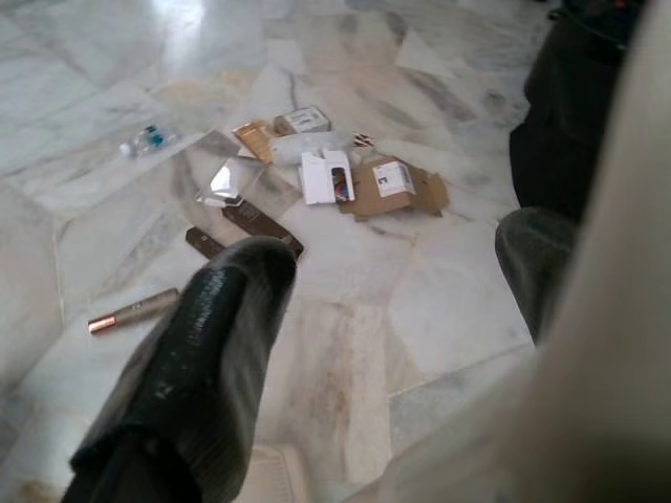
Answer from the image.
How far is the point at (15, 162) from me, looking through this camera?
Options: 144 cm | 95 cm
95 cm
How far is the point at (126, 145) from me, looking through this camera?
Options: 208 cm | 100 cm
100 cm
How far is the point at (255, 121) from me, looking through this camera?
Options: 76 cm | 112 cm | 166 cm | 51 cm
112 cm
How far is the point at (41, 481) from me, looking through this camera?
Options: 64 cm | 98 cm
64 cm
